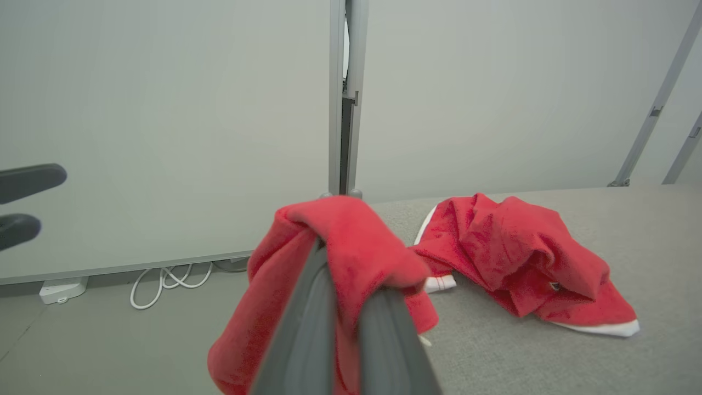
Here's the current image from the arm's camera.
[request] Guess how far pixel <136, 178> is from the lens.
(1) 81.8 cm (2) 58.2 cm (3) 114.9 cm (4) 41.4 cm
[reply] 2
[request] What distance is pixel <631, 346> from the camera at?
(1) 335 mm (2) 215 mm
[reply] 2
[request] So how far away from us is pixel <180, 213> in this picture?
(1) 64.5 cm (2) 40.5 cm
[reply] 1
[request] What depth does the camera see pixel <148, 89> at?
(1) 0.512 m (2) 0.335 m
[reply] 1
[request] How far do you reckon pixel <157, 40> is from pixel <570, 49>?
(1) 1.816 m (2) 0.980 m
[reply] 2
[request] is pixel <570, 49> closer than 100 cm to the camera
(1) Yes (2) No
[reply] 1
